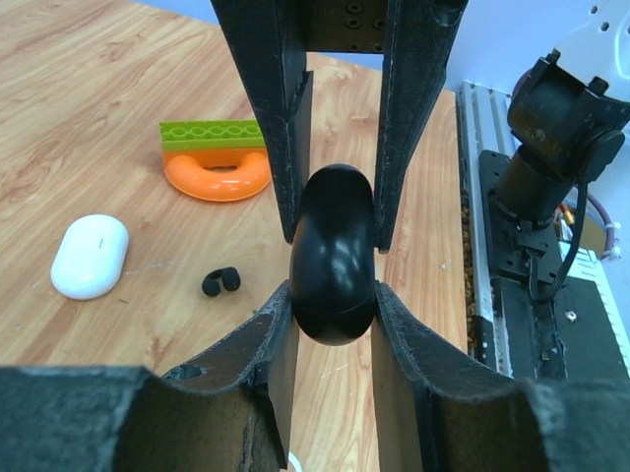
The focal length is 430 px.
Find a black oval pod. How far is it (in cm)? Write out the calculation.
Location: (332, 256)
Edges: (292, 255), (374, 254)
Apparent span = √((374 − 292)² + (255 − 254)²) = 82 px
Actual span ≈ 2.4 cm
Distance from the camera = focal length × actual span / apparent span = 430 × 2.4 / 82 = 12.6 cm
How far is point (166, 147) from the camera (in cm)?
35.9
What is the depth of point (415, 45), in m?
0.111
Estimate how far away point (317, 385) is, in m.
0.268
